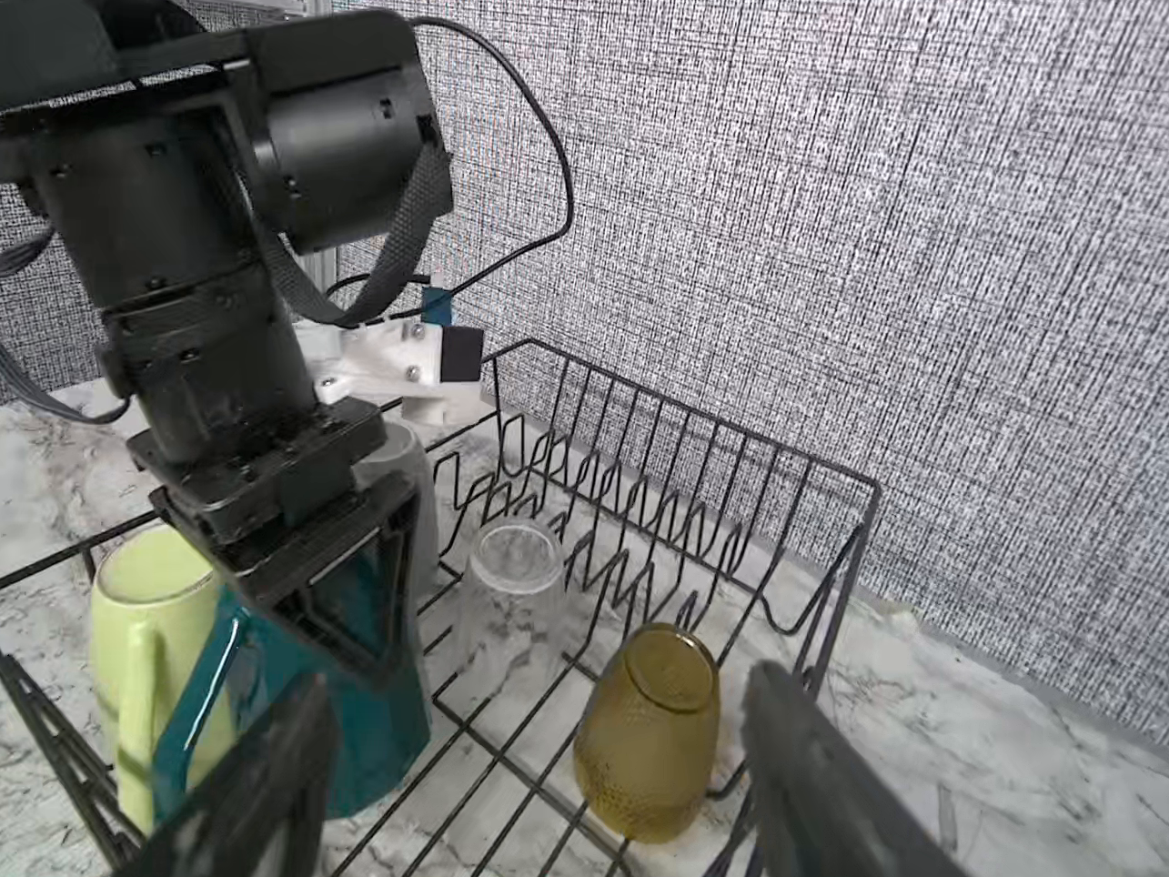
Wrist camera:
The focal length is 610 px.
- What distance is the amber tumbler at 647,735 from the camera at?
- 30.0 cm, roughly.
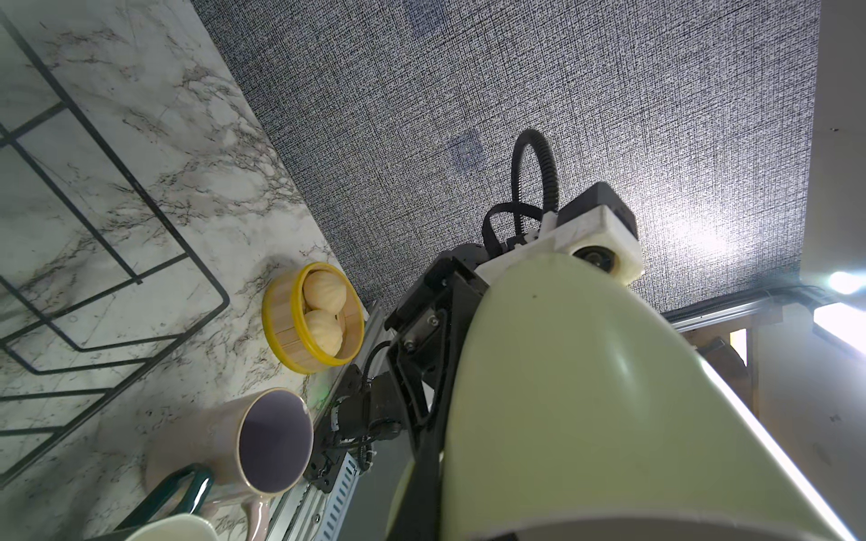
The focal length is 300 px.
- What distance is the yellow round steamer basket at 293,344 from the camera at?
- 42.7 cm, roughly.
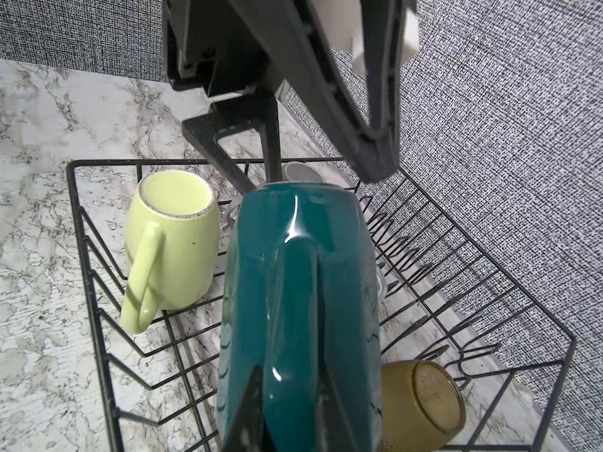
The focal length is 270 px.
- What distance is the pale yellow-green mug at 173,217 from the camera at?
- 19.4 cm, roughly.
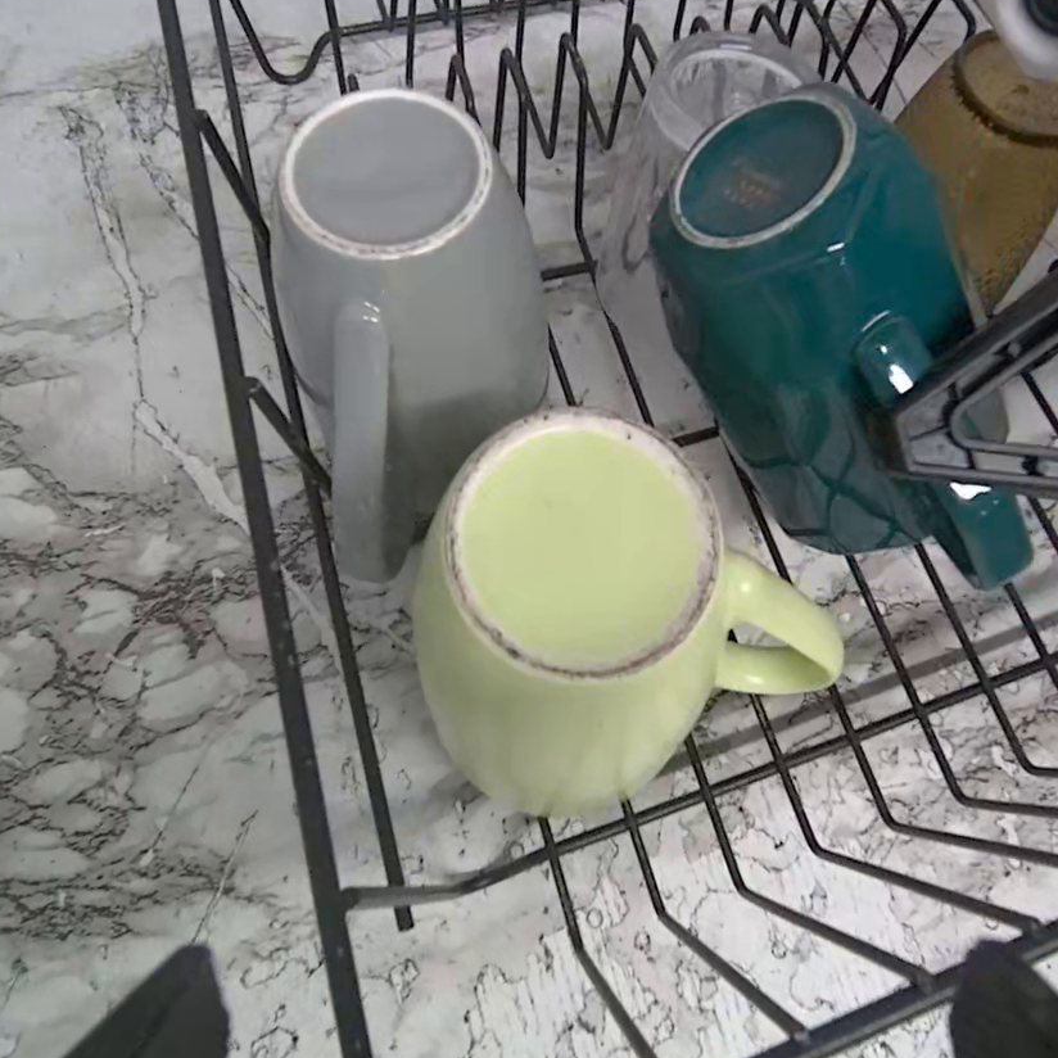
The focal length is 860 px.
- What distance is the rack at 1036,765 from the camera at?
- 29.4 cm, roughly.
